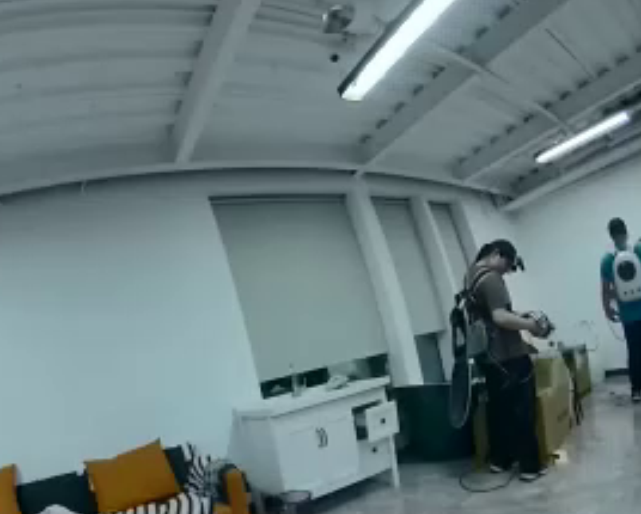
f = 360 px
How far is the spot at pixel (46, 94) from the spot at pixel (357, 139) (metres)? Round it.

2.74

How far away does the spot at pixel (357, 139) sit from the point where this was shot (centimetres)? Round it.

386

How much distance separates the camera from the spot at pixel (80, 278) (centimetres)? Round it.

209

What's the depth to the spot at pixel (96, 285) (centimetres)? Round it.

214

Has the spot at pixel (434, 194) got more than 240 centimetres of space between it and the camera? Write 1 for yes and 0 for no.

1

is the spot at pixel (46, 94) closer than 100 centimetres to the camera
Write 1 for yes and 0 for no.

0

